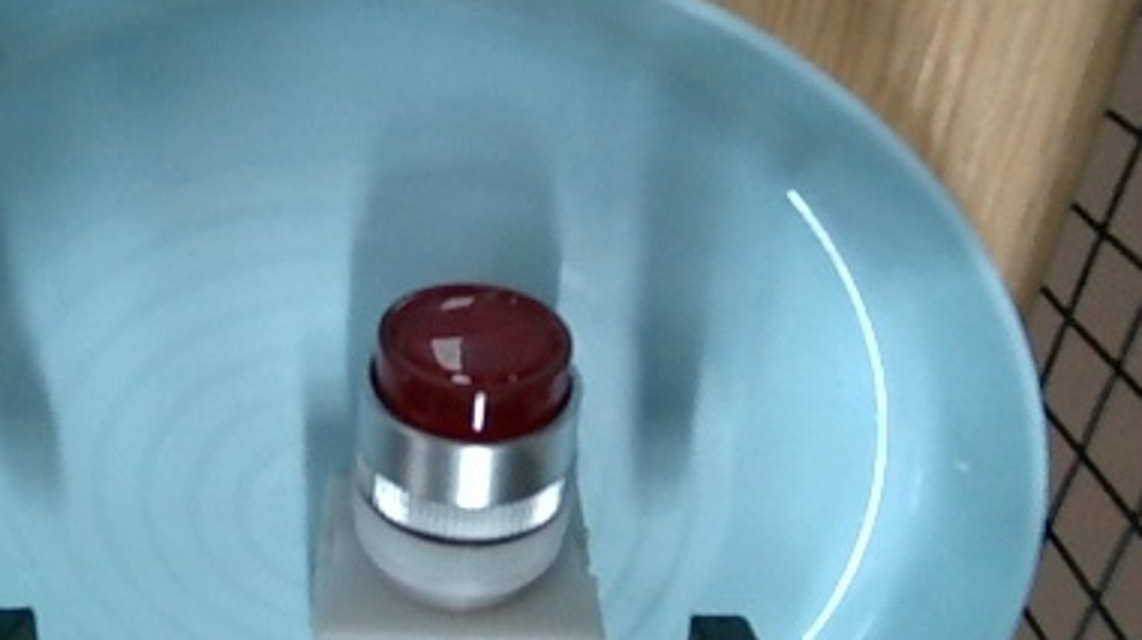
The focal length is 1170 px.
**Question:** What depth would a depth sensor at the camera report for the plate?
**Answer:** 6.3 in

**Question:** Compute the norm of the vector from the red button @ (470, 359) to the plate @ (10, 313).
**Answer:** 2.6 in

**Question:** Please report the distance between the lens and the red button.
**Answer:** 5.5 in

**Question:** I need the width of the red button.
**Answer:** 0.9 in

